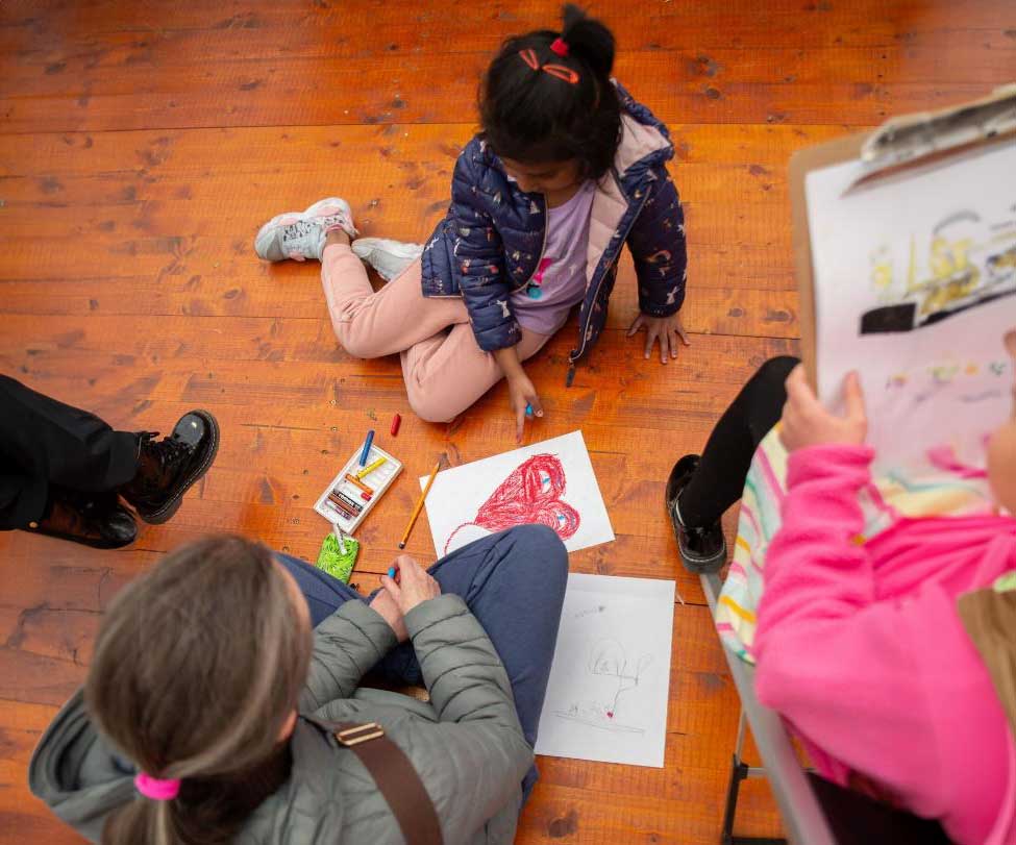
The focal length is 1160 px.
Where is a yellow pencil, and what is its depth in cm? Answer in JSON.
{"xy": [419, 505], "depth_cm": 178.7}
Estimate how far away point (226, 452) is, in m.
1.906
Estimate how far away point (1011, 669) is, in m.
0.994
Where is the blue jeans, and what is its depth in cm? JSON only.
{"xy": [493, 598], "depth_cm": 154.9}
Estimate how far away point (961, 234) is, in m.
1.089
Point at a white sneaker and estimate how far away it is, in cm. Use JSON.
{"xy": [303, 231], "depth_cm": 199.3}
